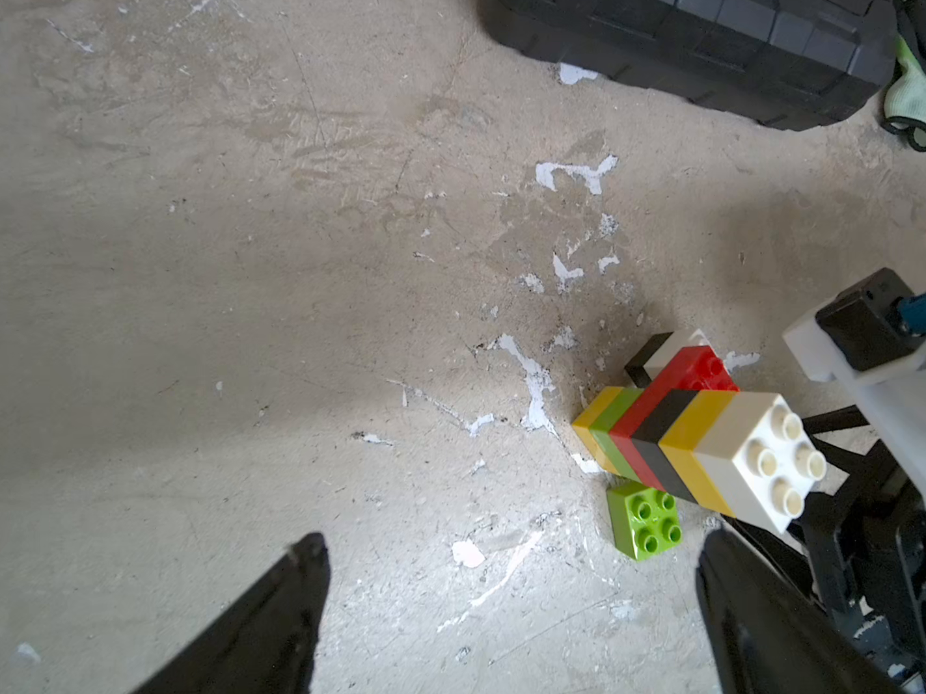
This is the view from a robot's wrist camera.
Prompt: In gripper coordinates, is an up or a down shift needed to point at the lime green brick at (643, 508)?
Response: Down.

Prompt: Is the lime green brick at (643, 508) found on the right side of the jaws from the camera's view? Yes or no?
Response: Yes.

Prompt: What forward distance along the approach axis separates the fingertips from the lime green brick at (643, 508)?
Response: Approx. 4.1 in.

